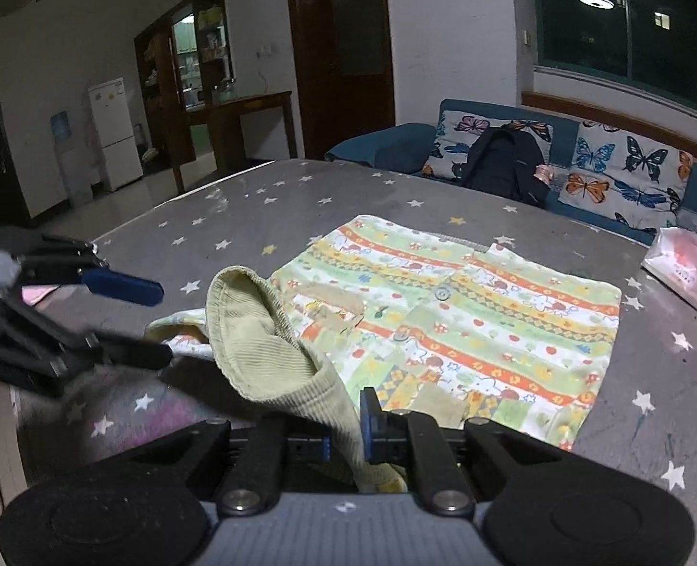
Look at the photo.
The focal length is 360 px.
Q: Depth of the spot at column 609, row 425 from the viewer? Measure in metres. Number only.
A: 0.186
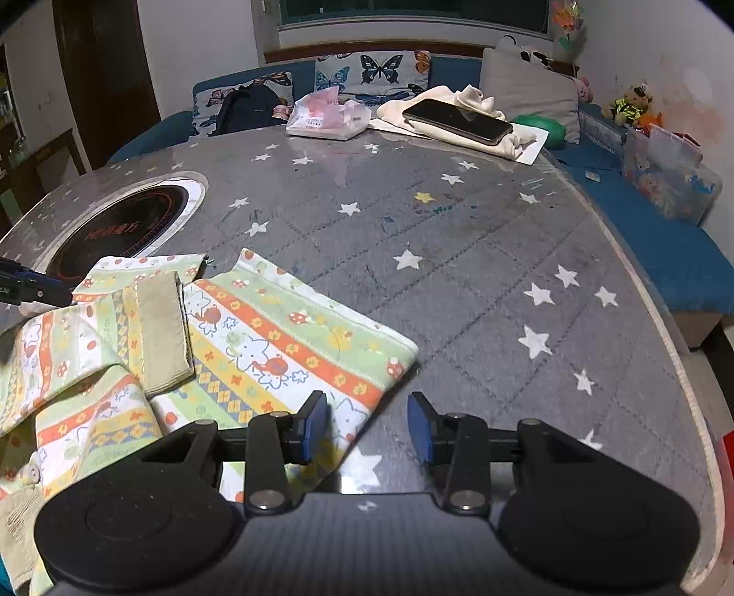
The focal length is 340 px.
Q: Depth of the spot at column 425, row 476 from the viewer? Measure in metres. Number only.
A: 0.146
